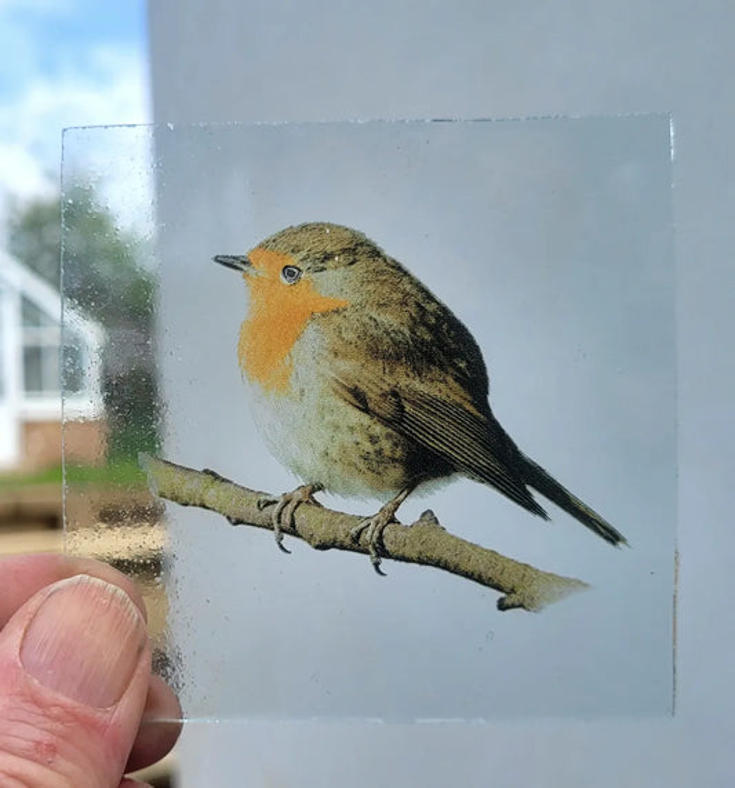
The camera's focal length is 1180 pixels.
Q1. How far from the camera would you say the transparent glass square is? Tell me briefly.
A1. The estimated depth of the transparent glass square from the camera is 16.5 centimetres.

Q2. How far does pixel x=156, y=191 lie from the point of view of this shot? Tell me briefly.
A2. Relative to the camera, pixel x=156, y=191 sits at a depth of 16.3 centimetres.

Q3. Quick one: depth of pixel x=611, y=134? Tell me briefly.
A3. In camera coordinates, pixel x=611, y=134 has a depth of 16.3 centimetres.

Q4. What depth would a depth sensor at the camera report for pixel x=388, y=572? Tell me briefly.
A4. The distance from the camera to pixel x=388, y=572 is 16.5 centimetres.

